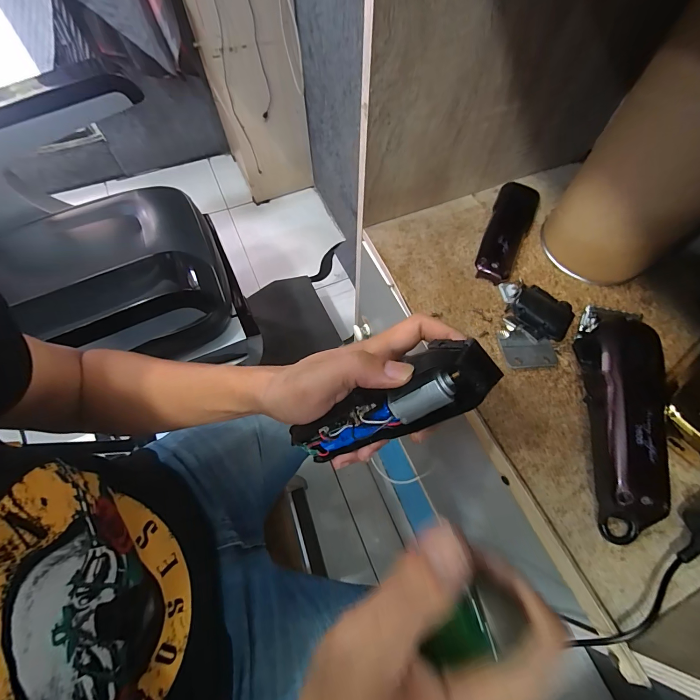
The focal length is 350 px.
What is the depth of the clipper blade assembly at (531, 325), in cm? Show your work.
Edge pixels: (518, 281), (518, 370)
Physical span ≈ 7.7 cm
Span in the image = 370 - 281 = 89 px
Distance from the camera = focal length * physical span / span in the image = 350 * 7.7 / 89 = 30.3 cm
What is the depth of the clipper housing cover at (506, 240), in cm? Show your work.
Edge pixels: (523, 185), (488, 281)
Physical span ≈ 10.5 cm
Span in the image = sqrt((523 - 488)^2 + (281 - 185)^2) = 102 px
Distance from the camera = focal length * physical span / span in the image = 350 * 10.5 / 102 = 36.0 cm
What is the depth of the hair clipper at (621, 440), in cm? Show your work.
Edge pixels: (599, 308), (631, 543)
Physical span ≈ 17.6 cm
Span in the image = sqrt((631 - 599)^2 + (543 - 308)^2) = 237 px
Distance from the camera = focal length * physical span / span in the image = 350 * 17.6 / 237 = 26.0 cm
